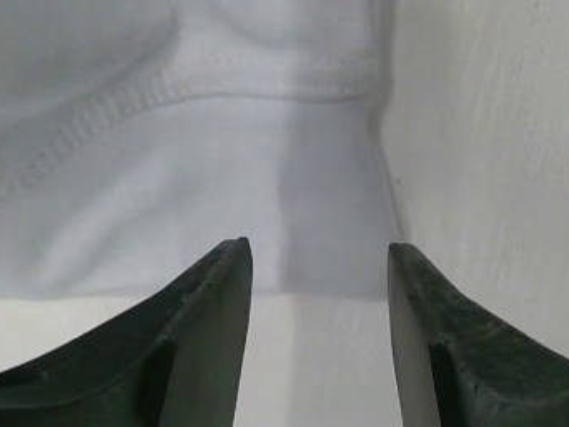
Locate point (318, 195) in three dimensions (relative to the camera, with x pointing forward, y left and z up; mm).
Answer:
(181, -10, 5)

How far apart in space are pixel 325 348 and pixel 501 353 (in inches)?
4.83

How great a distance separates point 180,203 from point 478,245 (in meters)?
0.09

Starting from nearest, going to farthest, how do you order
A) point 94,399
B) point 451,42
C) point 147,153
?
point 94,399, point 451,42, point 147,153

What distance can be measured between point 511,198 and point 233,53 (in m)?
0.08

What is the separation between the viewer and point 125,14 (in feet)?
0.53

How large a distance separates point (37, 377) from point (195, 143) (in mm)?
113

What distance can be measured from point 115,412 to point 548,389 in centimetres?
4.4

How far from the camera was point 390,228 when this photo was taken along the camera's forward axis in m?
0.18

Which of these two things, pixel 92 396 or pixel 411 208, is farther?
pixel 411 208

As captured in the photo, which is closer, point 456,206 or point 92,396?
point 92,396

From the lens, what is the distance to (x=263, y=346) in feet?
0.68

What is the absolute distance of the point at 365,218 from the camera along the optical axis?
7.08 inches

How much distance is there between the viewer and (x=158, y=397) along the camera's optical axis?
3.15 inches

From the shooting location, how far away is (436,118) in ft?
0.54

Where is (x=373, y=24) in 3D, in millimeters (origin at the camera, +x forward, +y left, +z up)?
(159, -22, 47)

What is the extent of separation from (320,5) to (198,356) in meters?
0.09

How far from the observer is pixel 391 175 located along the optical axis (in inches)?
6.82

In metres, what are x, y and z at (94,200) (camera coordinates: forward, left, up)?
(0.187, 0.053, 0.004)

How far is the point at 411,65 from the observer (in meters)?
0.16

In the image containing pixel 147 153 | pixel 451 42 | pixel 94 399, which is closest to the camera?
pixel 94 399

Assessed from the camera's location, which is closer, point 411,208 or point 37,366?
point 37,366

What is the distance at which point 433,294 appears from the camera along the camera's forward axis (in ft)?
0.34
